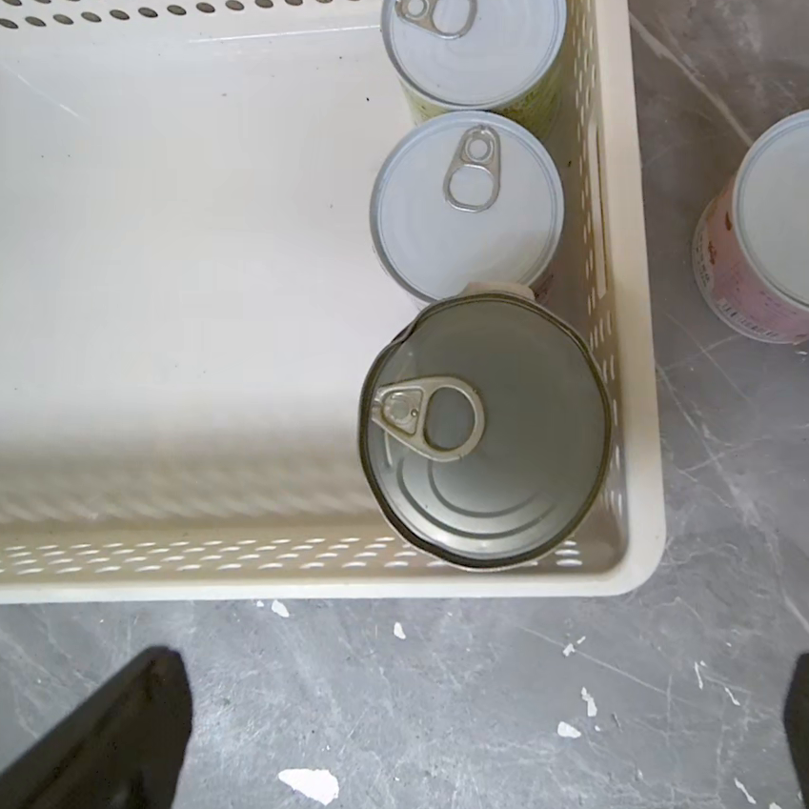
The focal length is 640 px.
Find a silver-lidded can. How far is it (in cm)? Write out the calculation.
Location: (472, 13)
Opposite edges: (382, 10), (562, 40)
Size in pixels = √((562 - 382)² + (40 - 10)²) = 182 px
Physical size ≈ 7.5 cm
Depth = focal length × physical size / size in pixels = 640 × 7.5 / 182 = 26.4 cm
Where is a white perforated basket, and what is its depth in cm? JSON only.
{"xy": [97, 85], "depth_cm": 33.5}
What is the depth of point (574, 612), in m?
0.276
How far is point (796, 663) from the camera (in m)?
0.265
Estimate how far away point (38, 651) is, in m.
0.291
